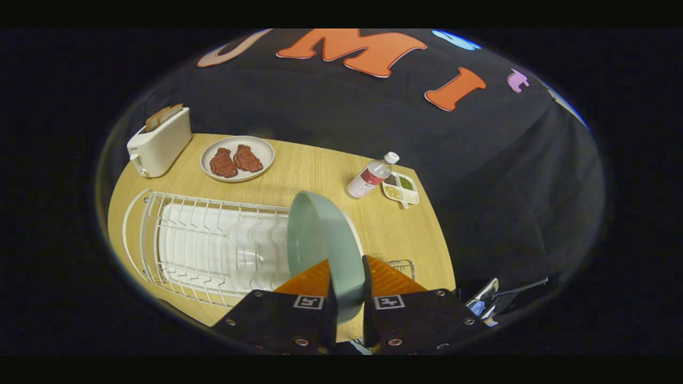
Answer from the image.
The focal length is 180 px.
pixel of the dish rack: (202, 245)
pixel (224, 193) z distance from camera: 300 mm
